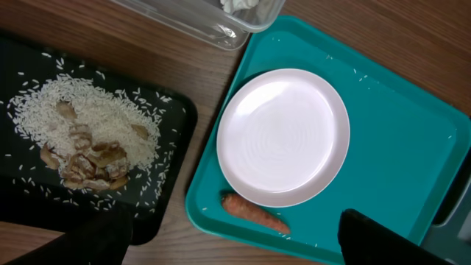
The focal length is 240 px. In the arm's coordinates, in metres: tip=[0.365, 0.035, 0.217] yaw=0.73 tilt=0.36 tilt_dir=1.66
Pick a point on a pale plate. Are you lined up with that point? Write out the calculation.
Pale plate: at (283, 132)
Spot straight below the gripper: (197, 130)
Gap right in the image ≈ 0.117 m
Gap up in the image ≈ -0.004 m
Image right, in the arm's axes = (cos(yaw), sin(yaw)) = (cos(0.73), sin(0.73)) = (0.745, 0.667)
Image up, in the arm's axes = (-sin(yaw), cos(yaw)) = (-0.667, 0.745)
Move = gap right × image right + gap up × image up = 0.117 × (0.745, 0.667) + (-0.004) × (-0.667, 0.745) = (0.090, 0.075) m
Goal = tip + move = (0.365, 0.035) + (0.090, 0.075) = (0.455, 0.110) m
Length of the move = √(0.090² + 0.075²) = 0.117 m
Lined up (within 0.02 m)? 0.117 ≥ 0.02, so no
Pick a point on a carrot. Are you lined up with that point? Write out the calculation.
Carrot: at (238, 206)
Spot straight below the gripper: (197, 130)
Gap right in the image ≈ 0.049 m
Gap up in the image ≈ -0.096 m
Image right, in the arm's axes = (cos(yaw), sin(yaw)) = (cos(0.73), sin(0.73)) = (0.745, 0.667)
Image up, in the arm's axes = (-sin(yaw), cos(yaw)) = (-0.667, 0.745)
Move = gap right × image right + gap up × image up = 0.049 × (0.745, 0.667) + (-0.096) × (-0.667, 0.745) = (0.101, -0.039) m
Goal = tip + move = (0.365, 0.035) + (0.101, -0.039) = (0.466, -0.004) m
Length of the move = √(0.101² + (-0.039)²) = 0.108 m
Lined up (within 0.02 m)? 0.108 ≥ 0.02, so no
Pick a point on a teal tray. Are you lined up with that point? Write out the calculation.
Teal tray: at (411, 132)
Spot straight below the gripper: (197, 130)
Gap right in the image ≈ 0.338 m
Gap up in the image ≈ -0.010 m
Image right, in the arm's axes = (cos(yaw), sin(yaw)) = (cos(0.73), sin(0.73)) = (0.745, 0.667)
Image up, in the arm's axes = (-sin(yaw), cos(yaw)) = (-0.667, 0.745)
Move = gap right × image right + gap up × image up = 0.338 × (0.745, 0.667) + (-0.010) × (-0.667, 0.745) = (0.258, 0.218) m
Goal = tip + move = (0.365, 0.035) + (0.258, 0.218) = (0.623, 0.253) m
Length of the move = √(0.258² + 0.218²) = 0.338 m
Lined up (within 0.02 m)? 0.338 ≥ 0.02, so no
